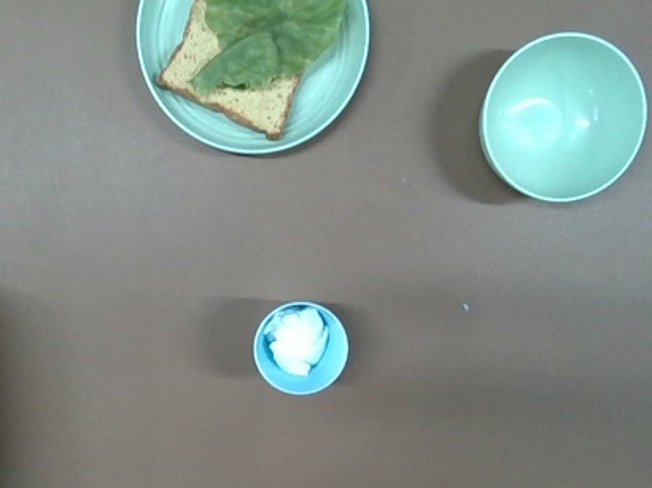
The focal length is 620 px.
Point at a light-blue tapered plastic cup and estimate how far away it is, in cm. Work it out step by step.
Location: (328, 369)
Endpoints: (253, 348), (347, 348)
Size in the image = 347 - 253 = 94 px
Real size ≈ 8.1 cm
Distance from the camera = focal length * real size / size in the image = 620 * 8.1 / 94 = 53.4 cm
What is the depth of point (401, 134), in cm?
55.6
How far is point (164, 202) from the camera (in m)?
0.57
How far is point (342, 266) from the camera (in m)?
0.57
